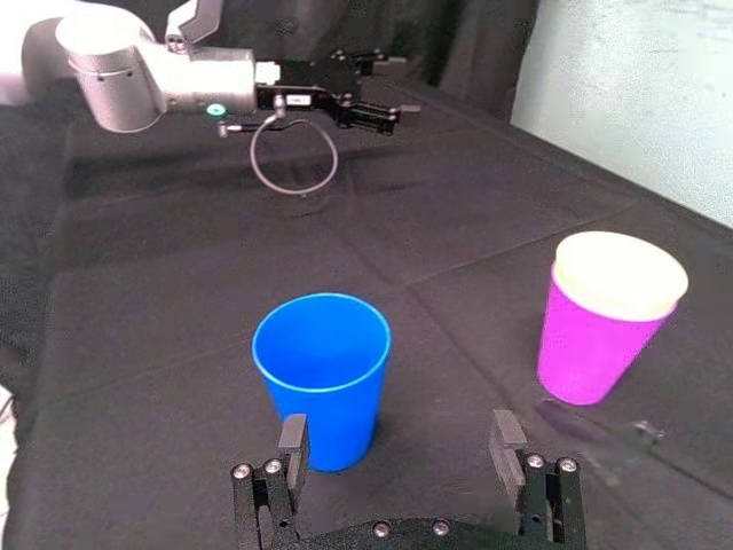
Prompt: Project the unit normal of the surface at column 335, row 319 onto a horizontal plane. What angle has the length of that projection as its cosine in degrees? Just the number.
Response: 8

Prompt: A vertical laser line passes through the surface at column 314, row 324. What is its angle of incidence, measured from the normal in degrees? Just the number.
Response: 83

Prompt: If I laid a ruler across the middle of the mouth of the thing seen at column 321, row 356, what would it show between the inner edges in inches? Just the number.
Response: 2.4

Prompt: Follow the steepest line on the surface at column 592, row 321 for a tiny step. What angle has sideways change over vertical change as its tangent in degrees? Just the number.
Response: 7

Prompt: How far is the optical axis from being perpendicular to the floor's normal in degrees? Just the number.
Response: 38

